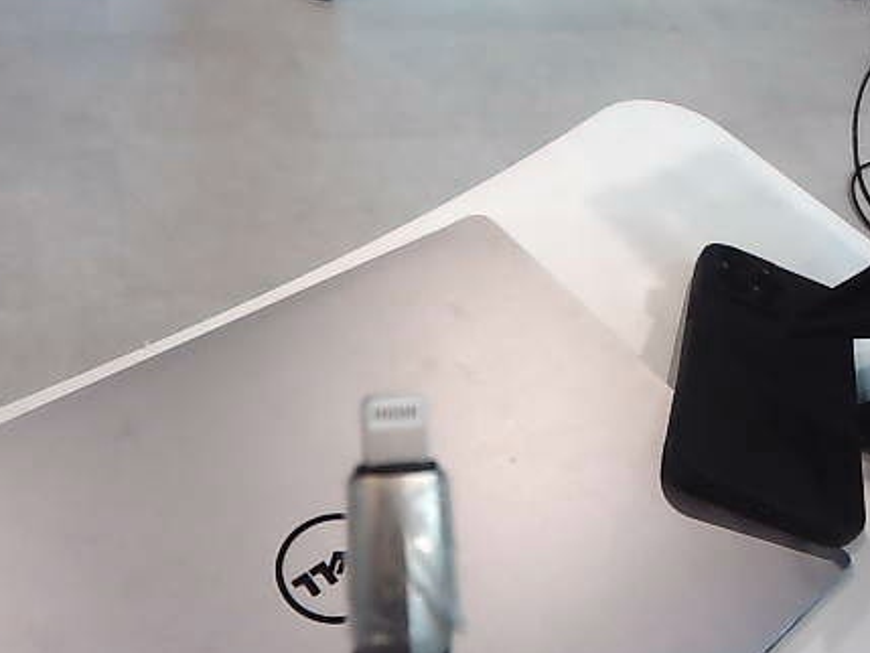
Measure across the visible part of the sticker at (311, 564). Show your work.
Actual size ~ 3.5 cm
Edge pixels: (311, 520), (311, 619)
Size in the image = 619 - 520 = 99 px
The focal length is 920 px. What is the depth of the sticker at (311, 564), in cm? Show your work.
Distance = focal length * actual size / size in the image = 920 * 3.5 / 99 = 32.5 cm
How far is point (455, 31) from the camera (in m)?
1.843
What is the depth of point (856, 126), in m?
1.871
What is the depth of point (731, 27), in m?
2.047
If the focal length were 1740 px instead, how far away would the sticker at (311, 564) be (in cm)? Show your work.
Distance = focal length * actual size / size in the image = 1740 * 3.5 / 99 = 61.5 cm
